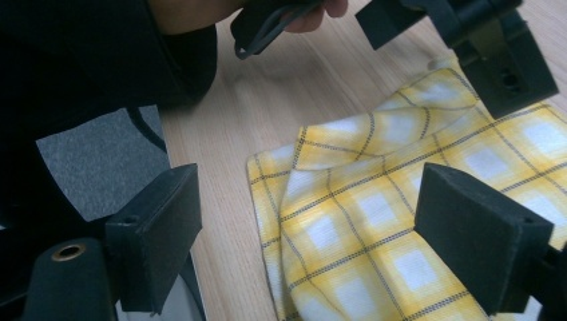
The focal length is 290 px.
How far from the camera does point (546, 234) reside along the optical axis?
0.06 m

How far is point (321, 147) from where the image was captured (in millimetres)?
126

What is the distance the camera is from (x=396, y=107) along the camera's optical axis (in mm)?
157

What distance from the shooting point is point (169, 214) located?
73mm

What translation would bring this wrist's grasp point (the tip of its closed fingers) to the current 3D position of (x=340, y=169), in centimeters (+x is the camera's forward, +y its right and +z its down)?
(2.4, 1.8, -0.2)

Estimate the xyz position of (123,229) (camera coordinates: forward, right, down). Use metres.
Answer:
(0.061, -0.033, 0.015)

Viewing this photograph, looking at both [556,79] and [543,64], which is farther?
[556,79]

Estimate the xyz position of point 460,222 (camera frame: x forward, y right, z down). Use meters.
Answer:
(0.075, 0.046, 0.016)

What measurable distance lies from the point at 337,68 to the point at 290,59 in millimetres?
33

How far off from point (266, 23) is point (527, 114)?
13.8 centimetres

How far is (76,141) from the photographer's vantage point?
891 millimetres

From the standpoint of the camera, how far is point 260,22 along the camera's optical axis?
14.6 centimetres

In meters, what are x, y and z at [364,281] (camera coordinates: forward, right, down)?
(0.121, 0.034, 0.051)

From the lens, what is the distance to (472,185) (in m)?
0.08

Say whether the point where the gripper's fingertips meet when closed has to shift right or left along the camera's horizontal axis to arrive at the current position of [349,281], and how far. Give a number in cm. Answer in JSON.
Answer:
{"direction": "right", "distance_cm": 1.9}

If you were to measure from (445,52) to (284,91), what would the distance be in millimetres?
120

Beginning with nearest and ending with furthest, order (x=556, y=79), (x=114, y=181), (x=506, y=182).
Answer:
(x=506, y=182) < (x=556, y=79) < (x=114, y=181)

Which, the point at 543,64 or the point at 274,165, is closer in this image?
the point at 543,64

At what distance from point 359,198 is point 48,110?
17.3cm

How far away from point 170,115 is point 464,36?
0.15 m

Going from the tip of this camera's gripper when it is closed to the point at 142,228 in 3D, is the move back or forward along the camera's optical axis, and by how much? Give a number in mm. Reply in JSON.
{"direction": "back", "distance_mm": 51}

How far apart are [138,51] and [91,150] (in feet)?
2.94

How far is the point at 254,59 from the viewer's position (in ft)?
0.67

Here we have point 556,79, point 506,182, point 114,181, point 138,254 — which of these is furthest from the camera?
point 114,181

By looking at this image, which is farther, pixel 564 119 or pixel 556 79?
pixel 556 79

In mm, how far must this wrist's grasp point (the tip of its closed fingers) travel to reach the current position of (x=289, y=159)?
44

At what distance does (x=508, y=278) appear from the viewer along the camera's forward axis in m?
0.06
